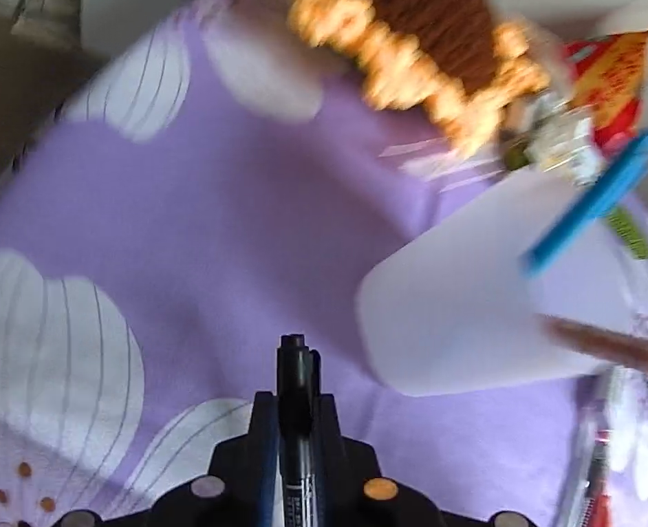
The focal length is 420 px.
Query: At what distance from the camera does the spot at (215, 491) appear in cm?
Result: 7.1cm
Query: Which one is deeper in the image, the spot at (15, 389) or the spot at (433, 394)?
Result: the spot at (433, 394)
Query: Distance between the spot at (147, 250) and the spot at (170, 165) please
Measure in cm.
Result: 4.1cm
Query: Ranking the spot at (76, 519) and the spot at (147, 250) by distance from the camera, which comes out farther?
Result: the spot at (147, 250)
